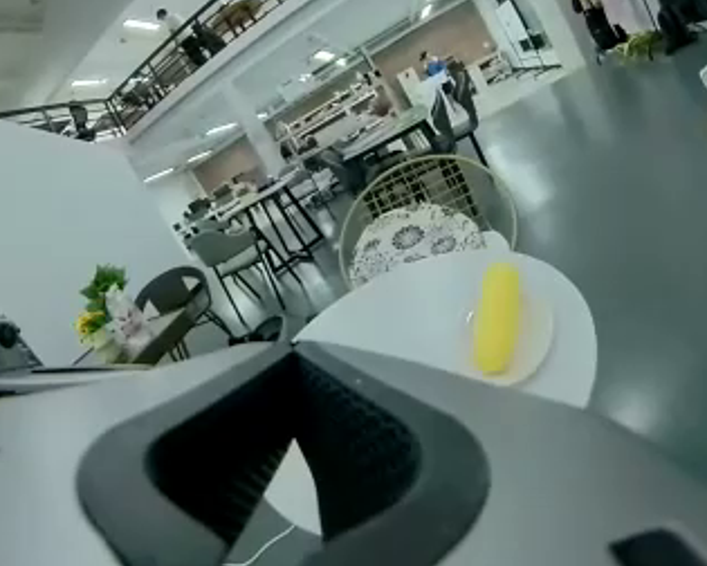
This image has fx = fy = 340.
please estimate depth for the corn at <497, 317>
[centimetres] The depth is 40.3 centimetres.
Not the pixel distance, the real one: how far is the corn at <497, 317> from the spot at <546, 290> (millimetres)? 98 millimetres
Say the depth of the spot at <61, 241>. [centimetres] Roughly 222.9 centimetres from the viewpoint.
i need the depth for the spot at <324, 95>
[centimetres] Roughly 457.2 centimetres.
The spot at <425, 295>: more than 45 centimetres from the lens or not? yep
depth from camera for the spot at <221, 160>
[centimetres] I'd say 540.8 centimetres.
